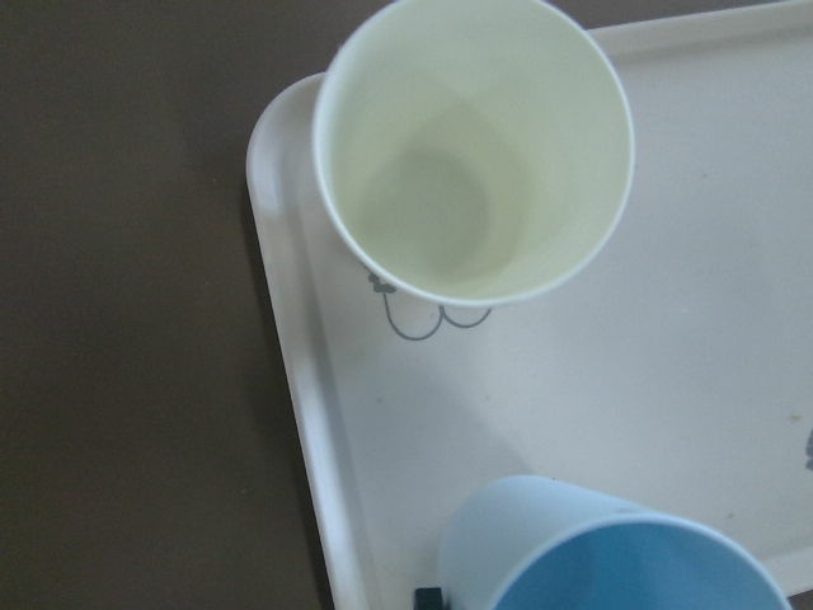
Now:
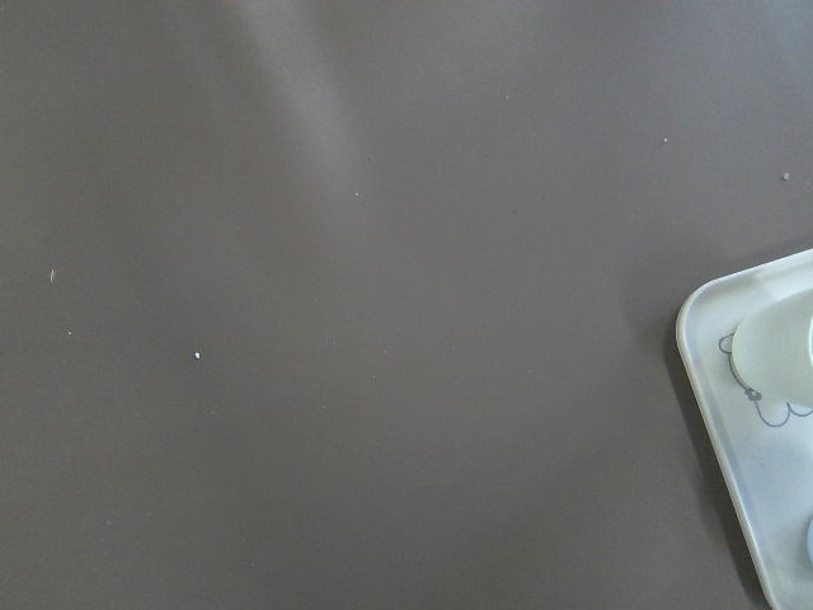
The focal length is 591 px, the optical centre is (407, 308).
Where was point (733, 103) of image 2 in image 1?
out of view
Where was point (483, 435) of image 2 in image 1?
out of view
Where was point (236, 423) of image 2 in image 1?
out of view
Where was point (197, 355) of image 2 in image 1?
out of view
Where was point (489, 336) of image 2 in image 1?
out of view
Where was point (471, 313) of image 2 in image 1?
out of view
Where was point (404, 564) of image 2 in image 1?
out of view
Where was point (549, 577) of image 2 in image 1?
out of view
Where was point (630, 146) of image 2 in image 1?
out of view
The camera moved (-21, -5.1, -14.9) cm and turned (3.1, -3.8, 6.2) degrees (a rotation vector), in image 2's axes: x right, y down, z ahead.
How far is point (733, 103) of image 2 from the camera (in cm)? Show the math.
Match in image 1: out of view, so can't triangulate
Depth ≈ 38.8 cm
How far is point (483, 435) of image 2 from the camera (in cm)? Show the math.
Match in image 1: out of view, so can't triangulate
Depth ≈ 35.7 cm
